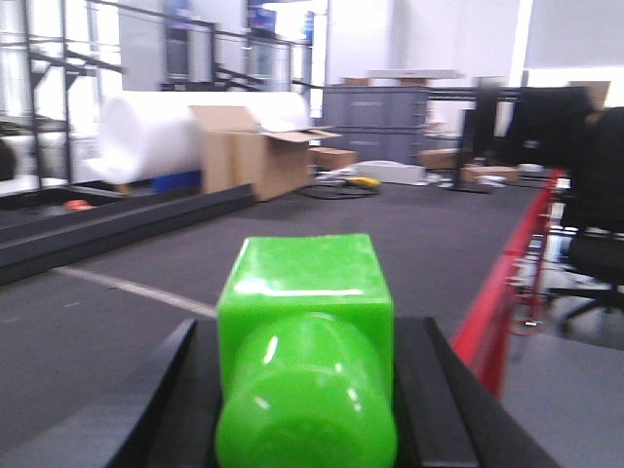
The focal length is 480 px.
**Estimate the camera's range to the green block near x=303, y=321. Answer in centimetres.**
9.5

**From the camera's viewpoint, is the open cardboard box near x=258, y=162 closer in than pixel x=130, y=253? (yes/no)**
no

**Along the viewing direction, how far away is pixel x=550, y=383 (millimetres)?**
2530

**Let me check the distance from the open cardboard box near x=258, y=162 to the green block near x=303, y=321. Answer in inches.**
67.5

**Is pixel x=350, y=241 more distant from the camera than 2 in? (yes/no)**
yes

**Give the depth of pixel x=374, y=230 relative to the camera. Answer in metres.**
1.422

